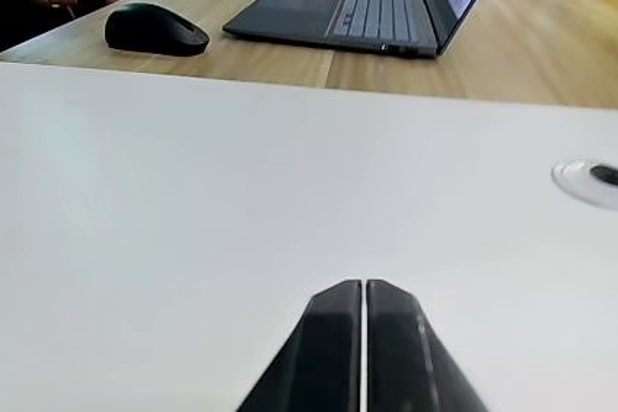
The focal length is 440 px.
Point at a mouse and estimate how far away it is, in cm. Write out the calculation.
Position in the image: (150, 28)
Opposite edges: (155, 52), (160, 7)
Apparent size = sqrt((160 - 155)^2 + (52 - 7)^2) = 45 px
True size: about 4.0 cm
Distance from the camera = focal length * true size / apparent size = 440 * 4.0 / 45 = 39.1 cm
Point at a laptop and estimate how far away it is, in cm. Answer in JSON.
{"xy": [360, 19], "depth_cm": 52.2}
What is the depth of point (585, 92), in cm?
41.3
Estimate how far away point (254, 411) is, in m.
0.064
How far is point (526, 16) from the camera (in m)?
0.613
